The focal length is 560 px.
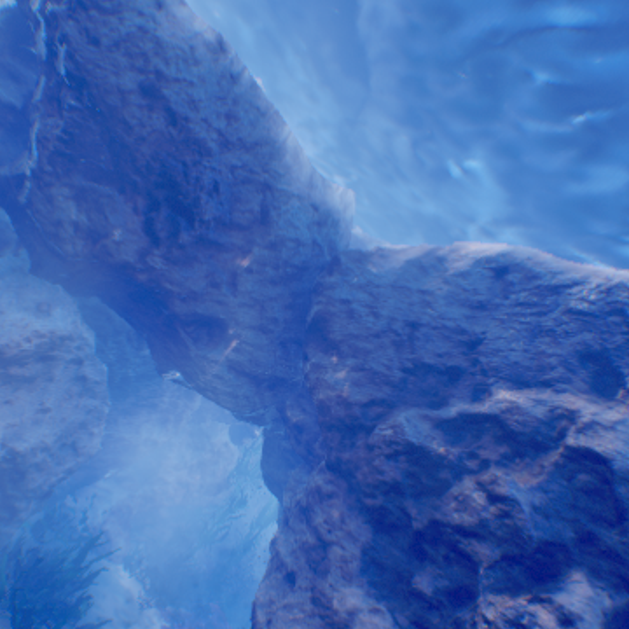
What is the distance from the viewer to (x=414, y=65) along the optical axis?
1236 centimetres

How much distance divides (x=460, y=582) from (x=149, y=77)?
264 inches

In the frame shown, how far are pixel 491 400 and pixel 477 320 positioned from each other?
1203 mm

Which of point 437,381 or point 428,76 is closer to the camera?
point 437,381

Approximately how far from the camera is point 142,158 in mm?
7110

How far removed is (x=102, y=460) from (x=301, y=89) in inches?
461

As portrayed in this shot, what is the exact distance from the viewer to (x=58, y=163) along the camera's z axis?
7.24m

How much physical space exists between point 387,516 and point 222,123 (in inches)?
206

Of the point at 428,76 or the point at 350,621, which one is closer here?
the point at 350,621

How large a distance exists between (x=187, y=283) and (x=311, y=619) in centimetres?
467

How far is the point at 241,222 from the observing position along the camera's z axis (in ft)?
25.3

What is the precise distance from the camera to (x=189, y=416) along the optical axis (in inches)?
525

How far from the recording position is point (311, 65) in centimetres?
1541

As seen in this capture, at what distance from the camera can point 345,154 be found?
18286mm

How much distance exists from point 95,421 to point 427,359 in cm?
574

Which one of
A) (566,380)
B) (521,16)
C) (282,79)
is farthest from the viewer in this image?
(282,79)

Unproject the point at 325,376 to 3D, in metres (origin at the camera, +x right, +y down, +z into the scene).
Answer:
(0.14, 0.89, 7.69)

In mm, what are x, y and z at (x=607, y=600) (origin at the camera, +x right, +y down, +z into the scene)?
(2639, 2605, 5009)

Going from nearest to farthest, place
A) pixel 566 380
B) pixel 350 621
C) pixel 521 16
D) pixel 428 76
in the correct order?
pixel 350 621 → pixel 566 380 → pixel 521 16 → pixel 428 76

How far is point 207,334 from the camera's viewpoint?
8502 mm

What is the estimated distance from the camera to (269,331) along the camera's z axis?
28.3 ft

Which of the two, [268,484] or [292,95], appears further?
[292,95]

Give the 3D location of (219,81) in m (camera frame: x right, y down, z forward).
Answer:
(-1.18, -2.78, 7.06)
